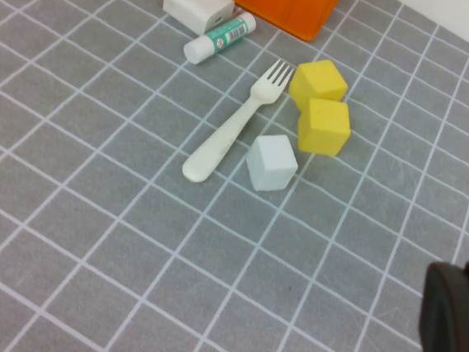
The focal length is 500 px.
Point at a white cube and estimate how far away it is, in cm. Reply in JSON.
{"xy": [272, 161], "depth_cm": 37.6}
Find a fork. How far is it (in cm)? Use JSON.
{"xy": [202, 162], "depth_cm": 39.1}
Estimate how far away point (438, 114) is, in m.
0.511
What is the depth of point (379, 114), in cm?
48.8
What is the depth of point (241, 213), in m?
0.387
